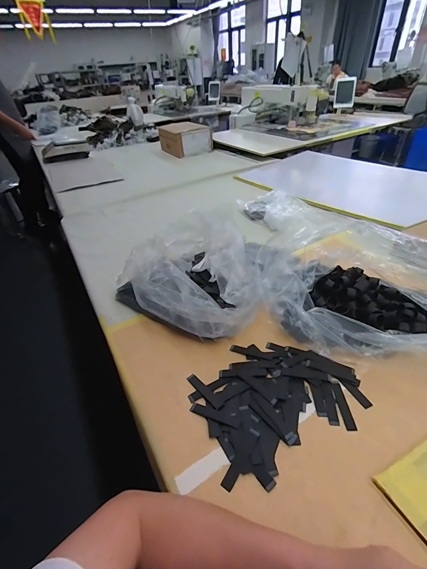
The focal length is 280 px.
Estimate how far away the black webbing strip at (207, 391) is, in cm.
52.6
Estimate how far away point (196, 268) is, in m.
0.641
